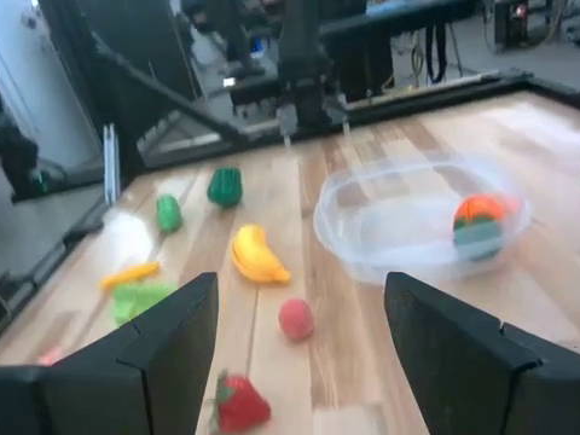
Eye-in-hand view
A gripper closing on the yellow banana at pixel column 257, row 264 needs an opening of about 0.036 m.
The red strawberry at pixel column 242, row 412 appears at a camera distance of 0.238 m.
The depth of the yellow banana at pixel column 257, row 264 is 0.366 m.
